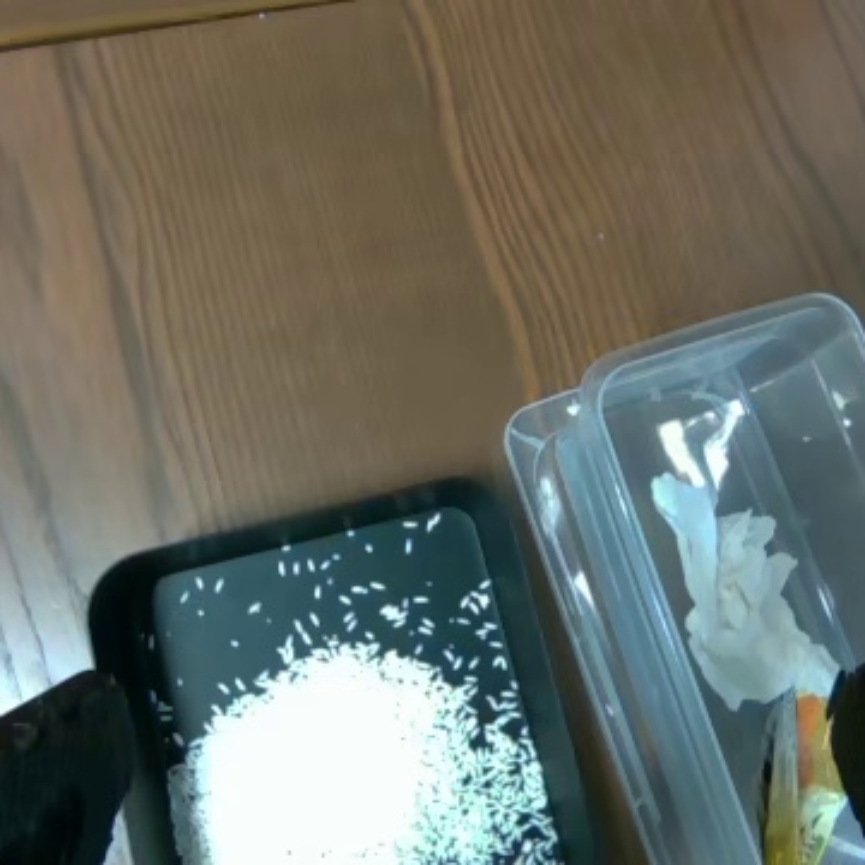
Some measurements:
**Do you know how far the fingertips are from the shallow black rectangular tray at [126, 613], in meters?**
It measures 0.311 meters.

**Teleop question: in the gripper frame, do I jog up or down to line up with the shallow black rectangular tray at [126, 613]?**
Move the gripper down.

